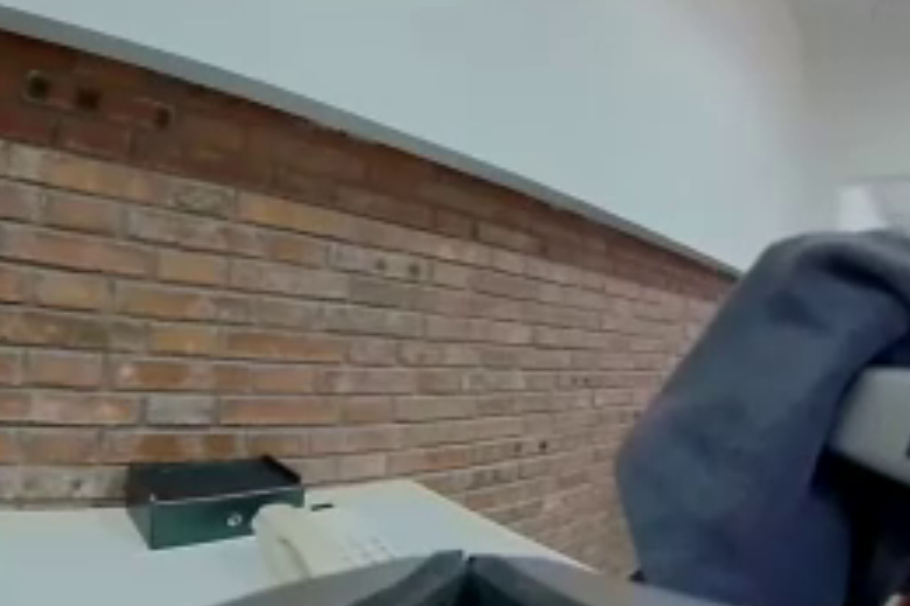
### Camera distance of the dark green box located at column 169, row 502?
64.2 cm

